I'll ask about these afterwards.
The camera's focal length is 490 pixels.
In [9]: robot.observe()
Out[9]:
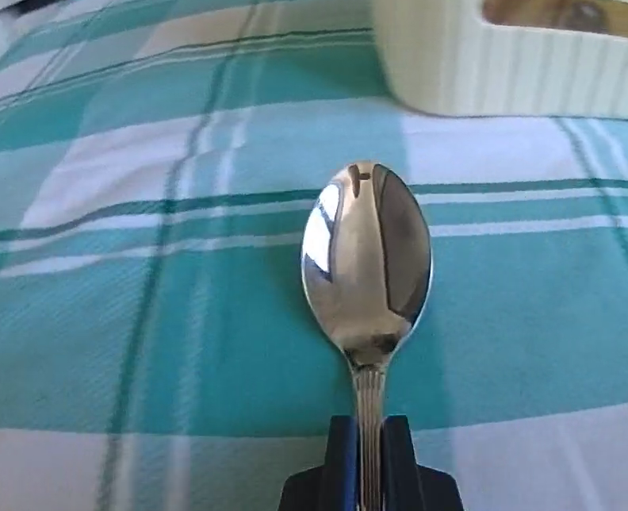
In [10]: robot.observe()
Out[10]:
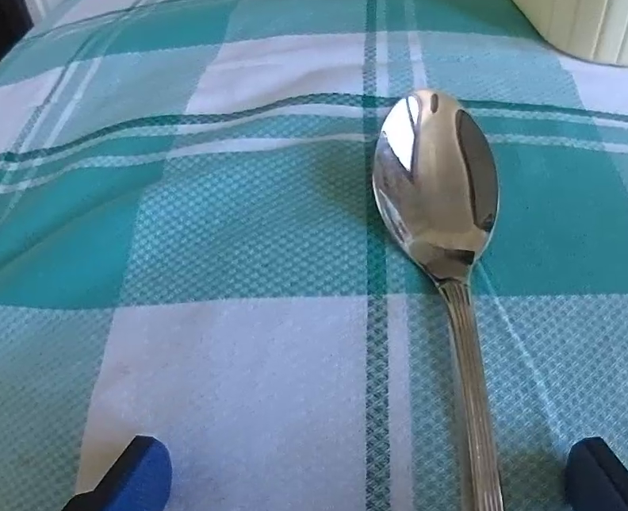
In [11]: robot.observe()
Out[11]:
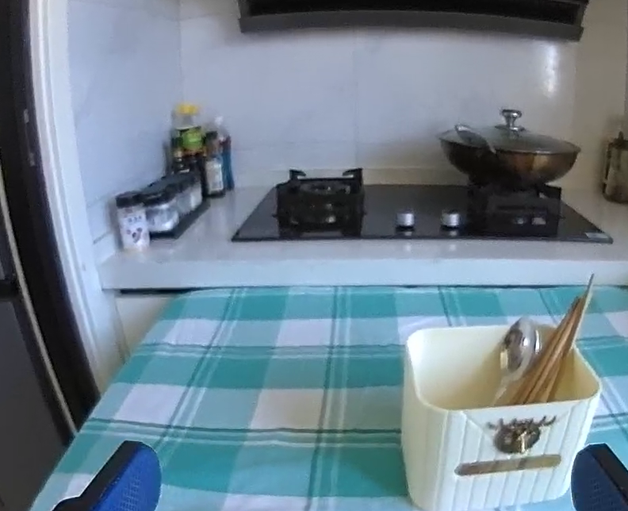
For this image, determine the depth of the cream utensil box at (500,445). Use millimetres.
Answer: 346
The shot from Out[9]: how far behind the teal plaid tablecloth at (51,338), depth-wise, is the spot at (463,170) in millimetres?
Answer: 35
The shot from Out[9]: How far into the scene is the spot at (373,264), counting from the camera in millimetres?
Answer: 146
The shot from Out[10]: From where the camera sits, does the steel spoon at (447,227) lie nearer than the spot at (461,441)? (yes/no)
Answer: No.
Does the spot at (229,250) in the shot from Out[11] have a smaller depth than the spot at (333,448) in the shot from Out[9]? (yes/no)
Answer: No.
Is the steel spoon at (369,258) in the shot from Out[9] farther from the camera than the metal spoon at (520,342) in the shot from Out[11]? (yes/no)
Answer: No.
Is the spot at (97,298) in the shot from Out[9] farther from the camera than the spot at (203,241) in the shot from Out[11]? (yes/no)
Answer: No.
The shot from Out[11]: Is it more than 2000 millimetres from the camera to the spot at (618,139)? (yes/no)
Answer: No.
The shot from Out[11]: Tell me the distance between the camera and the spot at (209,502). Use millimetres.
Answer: 412
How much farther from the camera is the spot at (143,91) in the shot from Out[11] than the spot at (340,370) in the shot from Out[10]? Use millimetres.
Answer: 926
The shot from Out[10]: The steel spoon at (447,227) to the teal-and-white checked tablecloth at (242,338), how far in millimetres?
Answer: 65
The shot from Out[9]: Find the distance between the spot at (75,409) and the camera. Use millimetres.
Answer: 136
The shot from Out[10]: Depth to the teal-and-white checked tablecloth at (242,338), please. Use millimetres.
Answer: 130
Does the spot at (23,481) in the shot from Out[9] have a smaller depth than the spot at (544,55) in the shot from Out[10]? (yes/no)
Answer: Yes.
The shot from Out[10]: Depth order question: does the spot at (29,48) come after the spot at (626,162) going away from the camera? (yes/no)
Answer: Yes.
